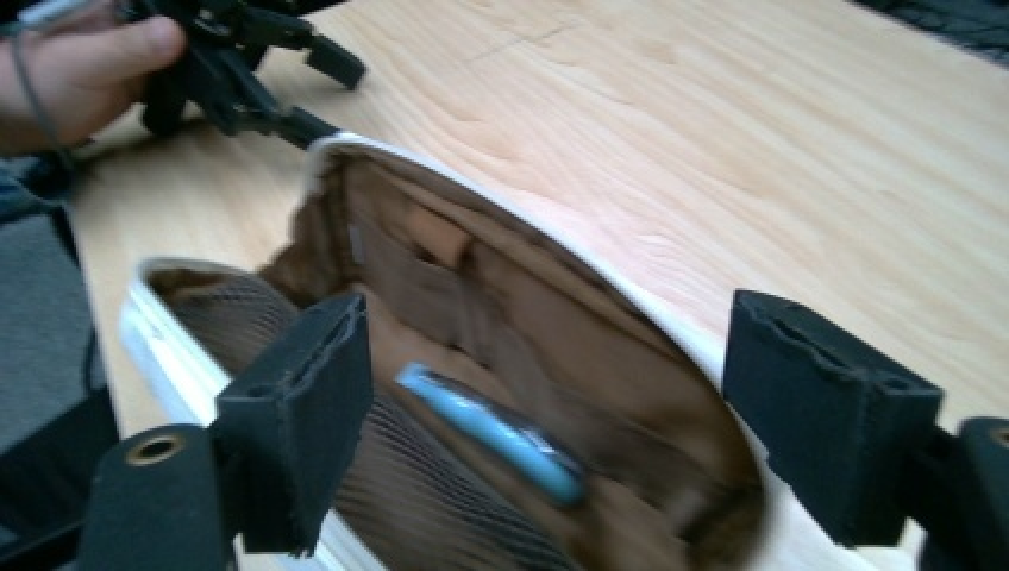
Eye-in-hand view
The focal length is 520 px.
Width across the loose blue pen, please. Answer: 1.7 cm.
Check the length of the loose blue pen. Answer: 9.5 cm.
